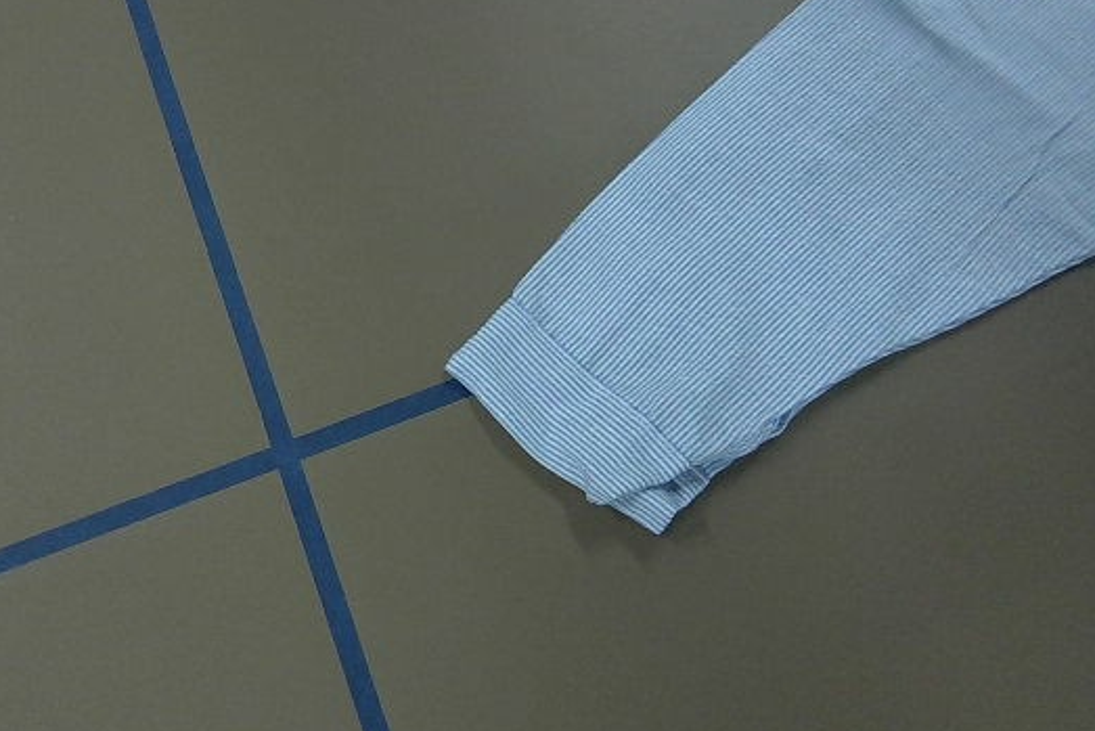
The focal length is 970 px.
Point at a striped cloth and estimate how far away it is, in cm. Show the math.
Position in the image: (884, 174)
Endpoints: (745, 58), (978, 313)
Size in the image = sqrt((978 - 745)^2 + (313 - 58)^2) = 345 px
Actual size: about 15.6 cm
Distance from the camera = focal length * actual size / size in the image = 970 * 15.6 / 345 = 43.9 cm
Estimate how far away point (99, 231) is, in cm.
45.3
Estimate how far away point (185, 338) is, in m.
0.437
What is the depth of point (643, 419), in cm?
41.1
